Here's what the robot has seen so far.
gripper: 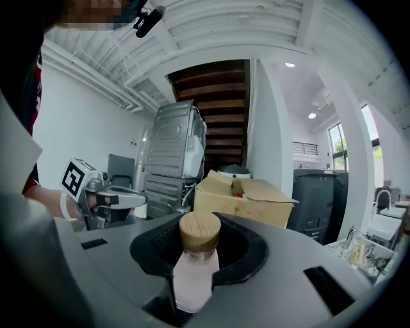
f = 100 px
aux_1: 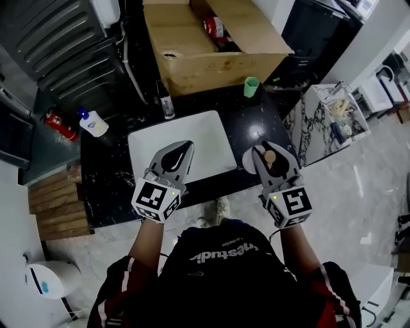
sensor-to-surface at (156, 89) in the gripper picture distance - 166 cm.
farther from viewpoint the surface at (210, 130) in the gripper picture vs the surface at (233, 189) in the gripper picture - The surface at (210, 130) in the gripper picture.
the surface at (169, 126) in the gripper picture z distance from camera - 97 cm.
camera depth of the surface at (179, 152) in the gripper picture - 90 cm.
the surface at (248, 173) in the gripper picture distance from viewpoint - 136 cm.
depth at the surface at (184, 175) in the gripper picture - 90 cm.
